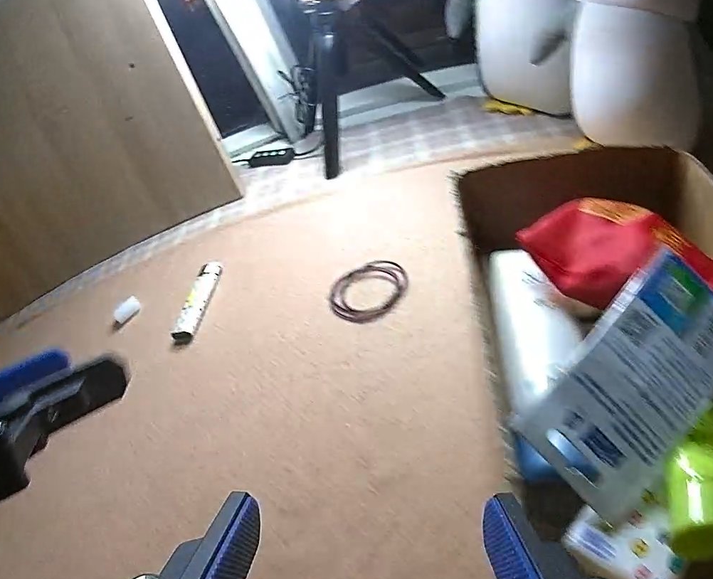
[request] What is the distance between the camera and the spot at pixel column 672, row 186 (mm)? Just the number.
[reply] 247
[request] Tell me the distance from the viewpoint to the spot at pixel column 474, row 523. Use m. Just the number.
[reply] 0.186
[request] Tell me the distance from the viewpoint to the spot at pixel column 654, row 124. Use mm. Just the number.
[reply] 275
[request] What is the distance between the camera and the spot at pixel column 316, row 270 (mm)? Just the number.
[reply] 354
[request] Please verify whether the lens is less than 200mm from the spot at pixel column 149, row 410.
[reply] No.
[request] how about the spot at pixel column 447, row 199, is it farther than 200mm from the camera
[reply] Yes.
